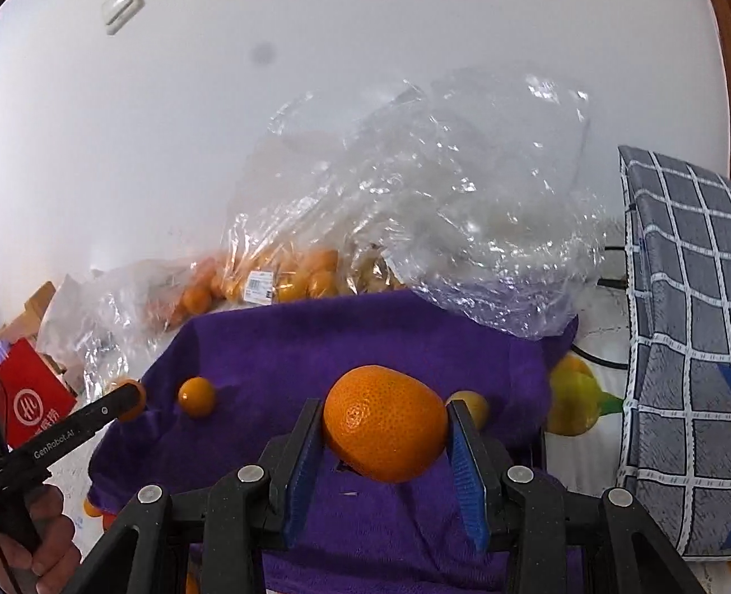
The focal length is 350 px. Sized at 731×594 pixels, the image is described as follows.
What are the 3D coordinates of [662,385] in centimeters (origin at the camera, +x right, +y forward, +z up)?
(16.7, 13.7, -4.7)

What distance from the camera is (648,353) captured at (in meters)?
0.152

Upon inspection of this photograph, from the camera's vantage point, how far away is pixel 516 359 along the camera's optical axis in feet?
0.603

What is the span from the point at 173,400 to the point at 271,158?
0.275 metres

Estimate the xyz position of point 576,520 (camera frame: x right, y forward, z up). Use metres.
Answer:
(0.049, 0.056, -0.051)

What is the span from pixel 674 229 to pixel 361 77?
1.138ft

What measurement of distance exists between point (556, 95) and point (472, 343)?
172 mm

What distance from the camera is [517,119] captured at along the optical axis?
0.581 feet

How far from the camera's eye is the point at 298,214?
1.271 feet

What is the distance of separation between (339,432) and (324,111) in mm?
379

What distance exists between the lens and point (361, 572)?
5.18 inches

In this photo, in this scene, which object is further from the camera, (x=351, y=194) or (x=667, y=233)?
(x=351, y=194)

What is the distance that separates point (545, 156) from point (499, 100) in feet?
0.148

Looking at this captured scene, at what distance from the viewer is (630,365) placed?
0.159 meters

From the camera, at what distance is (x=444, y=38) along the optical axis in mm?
292

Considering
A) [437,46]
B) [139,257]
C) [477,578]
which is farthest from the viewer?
[139,257]

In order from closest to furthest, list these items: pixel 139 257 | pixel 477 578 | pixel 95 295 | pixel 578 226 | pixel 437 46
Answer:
pixel 477 578 → pixel 578 226 → pixel 437 46 → pixel 95 295 → pixel 139 257

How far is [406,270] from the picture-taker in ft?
0.931

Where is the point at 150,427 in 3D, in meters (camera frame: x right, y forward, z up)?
(-0.198, 0.255, -0.114)

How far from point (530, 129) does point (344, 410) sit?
0.622 ft

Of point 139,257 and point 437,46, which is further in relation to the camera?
point 139,257

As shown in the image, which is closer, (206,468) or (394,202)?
(206,468)

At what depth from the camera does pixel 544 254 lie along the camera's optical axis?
8.48 inches
